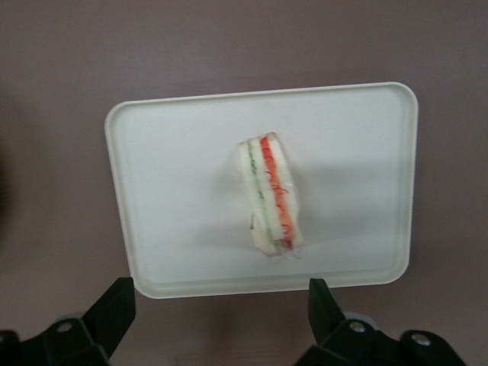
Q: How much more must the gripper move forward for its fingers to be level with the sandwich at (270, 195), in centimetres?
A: 16.3 cm
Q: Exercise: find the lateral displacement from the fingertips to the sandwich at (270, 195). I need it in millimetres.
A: Right 39 mm
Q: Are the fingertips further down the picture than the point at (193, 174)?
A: Yes
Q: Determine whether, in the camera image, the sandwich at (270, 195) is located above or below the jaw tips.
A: Above
